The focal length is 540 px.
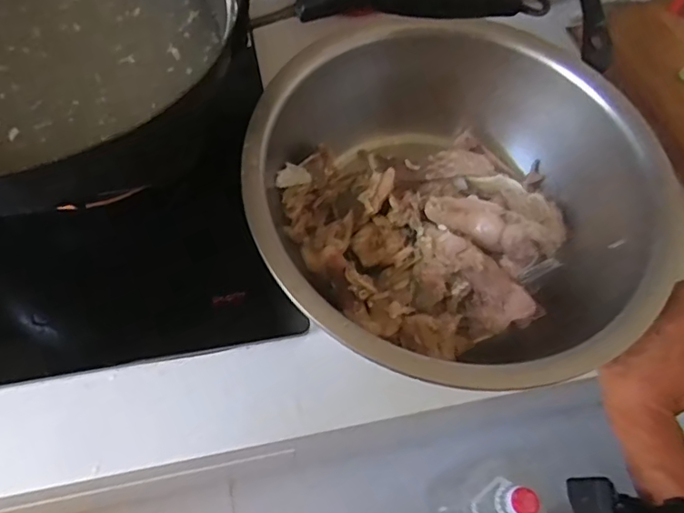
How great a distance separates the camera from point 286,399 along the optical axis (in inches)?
16.72

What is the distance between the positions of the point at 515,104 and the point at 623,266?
17.5cm

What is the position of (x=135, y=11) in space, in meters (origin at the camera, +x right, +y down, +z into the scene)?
(-0.169, -0.201, 0.428)

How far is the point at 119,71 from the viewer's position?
398mm

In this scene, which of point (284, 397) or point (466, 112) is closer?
point (284, 397)

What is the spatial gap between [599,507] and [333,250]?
26.3 centimetres

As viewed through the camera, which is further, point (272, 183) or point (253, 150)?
point (272, 183)

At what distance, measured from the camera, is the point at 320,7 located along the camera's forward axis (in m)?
0.353

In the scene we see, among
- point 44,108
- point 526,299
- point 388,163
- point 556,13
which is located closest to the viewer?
point 44,108

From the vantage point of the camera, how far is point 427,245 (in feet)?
1.417

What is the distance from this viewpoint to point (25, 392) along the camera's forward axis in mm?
403

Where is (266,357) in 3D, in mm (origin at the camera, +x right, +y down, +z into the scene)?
(-62, 82, 432)

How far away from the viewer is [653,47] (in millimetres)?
617

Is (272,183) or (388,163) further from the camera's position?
(388,163)

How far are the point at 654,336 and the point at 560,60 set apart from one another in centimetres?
23.8

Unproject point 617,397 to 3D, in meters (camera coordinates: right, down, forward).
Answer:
(0.212, 0.108, 0.428)

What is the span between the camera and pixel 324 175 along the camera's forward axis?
0.475 m

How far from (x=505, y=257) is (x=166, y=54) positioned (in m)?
0.318

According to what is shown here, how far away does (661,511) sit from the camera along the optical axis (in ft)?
1.234

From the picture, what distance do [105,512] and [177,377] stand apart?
91.4cm

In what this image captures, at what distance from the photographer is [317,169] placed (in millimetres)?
471

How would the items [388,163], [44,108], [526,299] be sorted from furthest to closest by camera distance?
[388,163] > [526,299] > [44,108]

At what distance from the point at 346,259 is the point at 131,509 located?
0.979 metres
